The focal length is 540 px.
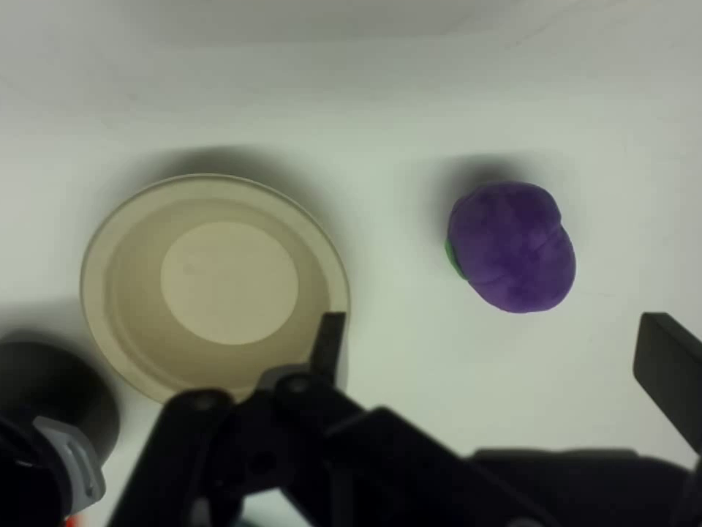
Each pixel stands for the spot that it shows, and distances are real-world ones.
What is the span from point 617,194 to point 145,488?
0.34m

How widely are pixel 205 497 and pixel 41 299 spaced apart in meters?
0.33

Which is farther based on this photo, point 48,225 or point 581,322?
point 581,322

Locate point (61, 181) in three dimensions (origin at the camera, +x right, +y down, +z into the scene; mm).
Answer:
(-174, -49, 336)

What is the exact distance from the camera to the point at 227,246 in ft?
1.15

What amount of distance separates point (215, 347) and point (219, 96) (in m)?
0.16

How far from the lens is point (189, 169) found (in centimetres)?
33.4

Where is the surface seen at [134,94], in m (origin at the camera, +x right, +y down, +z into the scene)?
(-0.124, -0.097, 0.319)

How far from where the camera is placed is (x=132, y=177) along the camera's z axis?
33.5cm

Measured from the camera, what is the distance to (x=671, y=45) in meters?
0.31

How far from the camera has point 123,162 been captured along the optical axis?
0.33 meters

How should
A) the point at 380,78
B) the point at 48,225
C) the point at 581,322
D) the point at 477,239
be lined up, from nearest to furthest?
the point at 477,239
the point at 380,78
the point at 48,225
the point at 581,322

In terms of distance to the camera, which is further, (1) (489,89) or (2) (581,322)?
(2) (581,322)

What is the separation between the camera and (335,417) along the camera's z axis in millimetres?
101

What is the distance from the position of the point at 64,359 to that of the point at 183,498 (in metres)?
0.32

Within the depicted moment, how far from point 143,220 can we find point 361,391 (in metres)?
0.19

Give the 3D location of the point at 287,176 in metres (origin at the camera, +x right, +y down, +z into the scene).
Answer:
(-0.039, -0.054, 0.335)

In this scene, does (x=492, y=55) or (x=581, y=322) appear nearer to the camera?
(x=492, y=55)

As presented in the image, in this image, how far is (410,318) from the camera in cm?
37.0

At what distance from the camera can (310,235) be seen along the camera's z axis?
31.0 centimetres

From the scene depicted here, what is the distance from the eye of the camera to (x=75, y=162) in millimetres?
332

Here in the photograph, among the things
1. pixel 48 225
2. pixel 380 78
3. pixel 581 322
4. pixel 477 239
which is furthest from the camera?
pixel 581 322

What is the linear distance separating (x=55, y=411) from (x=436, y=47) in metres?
0.30
